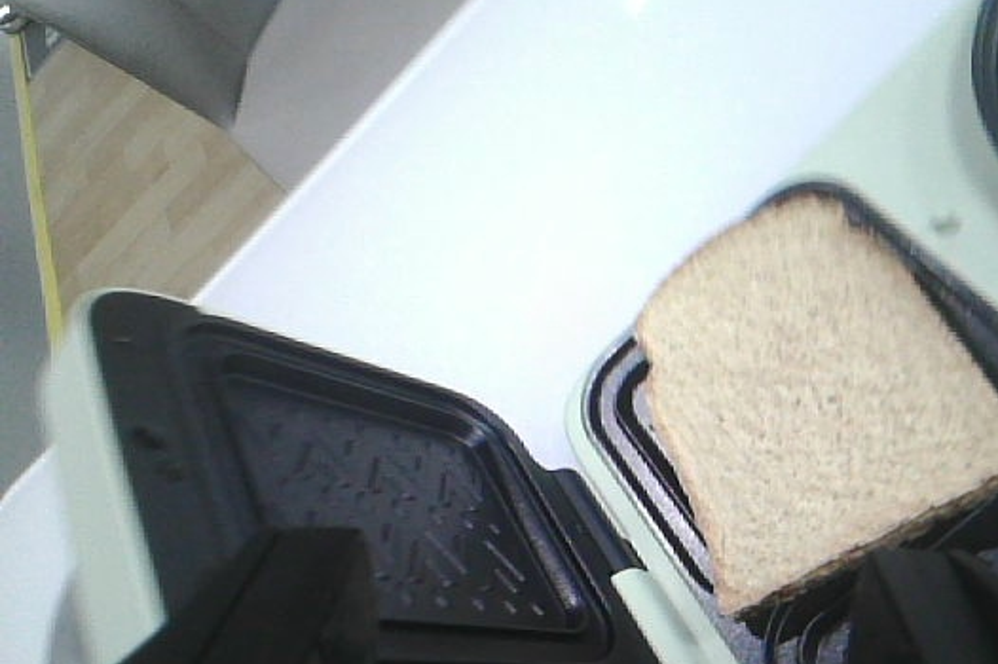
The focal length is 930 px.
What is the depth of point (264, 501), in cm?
23.8
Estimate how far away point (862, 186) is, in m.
0.343
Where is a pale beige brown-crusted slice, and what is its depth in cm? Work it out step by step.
Location: (828, 422)
Edges: (671, 455), (942, 320)
Size in pixels = √((942 - 671)² + (455 - 320)²) = 303 px
Physical size ≈ 10.1 cm
Depth = focal length × physical size / size in pixels = 930 × 10.1 / 303 = 31.0 cm
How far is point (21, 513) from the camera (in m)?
0.675
